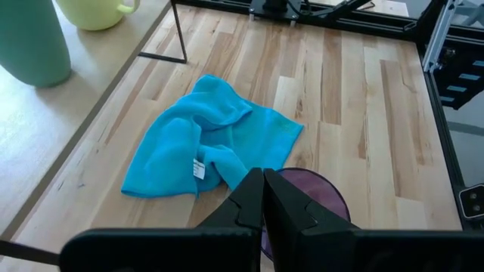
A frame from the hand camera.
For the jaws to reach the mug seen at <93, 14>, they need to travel 8.5 inches left, 4.0 inches up and 10.6 inches forward.
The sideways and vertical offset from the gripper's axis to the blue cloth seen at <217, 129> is 2.2 inches left and 2.9 inches down.
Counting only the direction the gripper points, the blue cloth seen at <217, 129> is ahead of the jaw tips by 12.0 inches.
